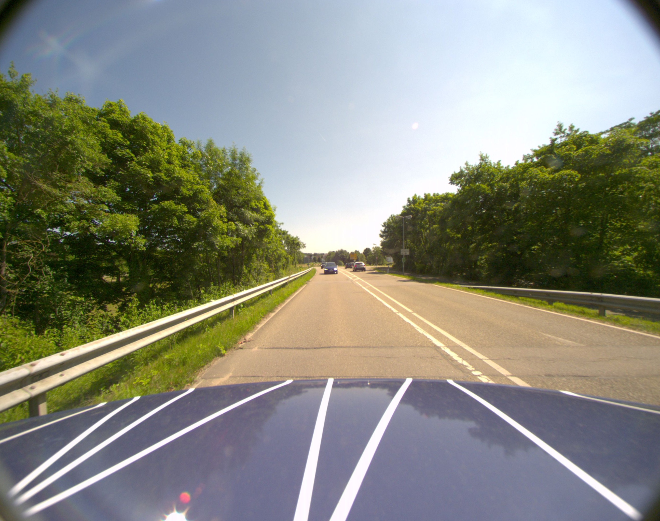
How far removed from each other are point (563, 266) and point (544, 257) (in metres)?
1.24

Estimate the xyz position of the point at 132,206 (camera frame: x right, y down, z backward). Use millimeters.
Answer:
(-8207, -2336, -9558)

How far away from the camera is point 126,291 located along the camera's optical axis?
45.9ft

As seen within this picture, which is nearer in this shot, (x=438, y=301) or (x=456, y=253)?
(x=438, y=301)

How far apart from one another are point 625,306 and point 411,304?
4883 millimetres

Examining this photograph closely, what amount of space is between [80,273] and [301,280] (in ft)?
42.8

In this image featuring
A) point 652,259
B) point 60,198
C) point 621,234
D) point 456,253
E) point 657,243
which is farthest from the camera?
point 456,253

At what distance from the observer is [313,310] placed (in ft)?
26.4

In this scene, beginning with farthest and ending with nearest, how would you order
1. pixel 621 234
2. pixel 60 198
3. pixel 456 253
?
pixel 456 253, pixel 621 234, pixel 60 198

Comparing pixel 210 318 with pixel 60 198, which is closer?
pixel 210 318

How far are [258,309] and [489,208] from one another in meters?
18.1

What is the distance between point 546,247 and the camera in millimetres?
14344

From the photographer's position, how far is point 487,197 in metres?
17.0

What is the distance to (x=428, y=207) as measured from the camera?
29.2 meters

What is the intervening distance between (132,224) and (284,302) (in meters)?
6.24

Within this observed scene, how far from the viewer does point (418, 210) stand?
2957cm

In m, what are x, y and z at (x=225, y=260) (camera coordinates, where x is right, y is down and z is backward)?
(-8.38, -0.17, -18.30)

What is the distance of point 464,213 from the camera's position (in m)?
17.2

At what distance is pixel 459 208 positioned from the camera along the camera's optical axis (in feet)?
61.4

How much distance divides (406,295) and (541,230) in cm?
963

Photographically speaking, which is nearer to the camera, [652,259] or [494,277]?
[652,259]

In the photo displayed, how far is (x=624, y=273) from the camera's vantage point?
1016 centimetres

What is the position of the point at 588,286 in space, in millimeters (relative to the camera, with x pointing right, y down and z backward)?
(12597, 1163, -11376)
